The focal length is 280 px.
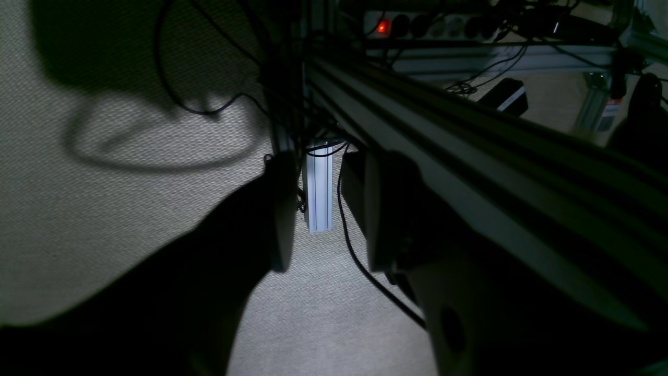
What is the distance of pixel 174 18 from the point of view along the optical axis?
0.508 meters

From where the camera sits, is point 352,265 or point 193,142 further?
point 352,265

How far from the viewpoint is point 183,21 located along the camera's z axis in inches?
20.20

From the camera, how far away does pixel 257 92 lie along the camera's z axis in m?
0.600

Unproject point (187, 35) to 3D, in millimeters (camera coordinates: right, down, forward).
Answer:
(-284, -289, 524)

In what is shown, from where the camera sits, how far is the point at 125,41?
19.95 inches

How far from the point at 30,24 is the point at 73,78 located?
94mm

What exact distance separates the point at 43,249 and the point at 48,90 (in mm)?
387

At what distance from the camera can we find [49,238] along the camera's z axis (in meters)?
0.642

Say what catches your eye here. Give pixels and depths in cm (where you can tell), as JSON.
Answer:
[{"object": "red light", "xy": [383, 26], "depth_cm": 56.7}, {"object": "upright aluminium post", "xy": [319, 188]}, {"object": "aluminium frame rail", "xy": [469, 172]}]

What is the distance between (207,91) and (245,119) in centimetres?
8.9

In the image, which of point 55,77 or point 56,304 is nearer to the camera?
point 55,77

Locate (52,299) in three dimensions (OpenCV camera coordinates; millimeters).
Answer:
(-743, 280, 718)

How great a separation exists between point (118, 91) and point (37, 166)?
0.240 m

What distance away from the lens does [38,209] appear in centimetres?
60.6

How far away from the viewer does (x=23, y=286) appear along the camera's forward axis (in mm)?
683

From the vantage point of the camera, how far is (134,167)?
0.613 meters

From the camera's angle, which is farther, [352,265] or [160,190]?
[352,265]
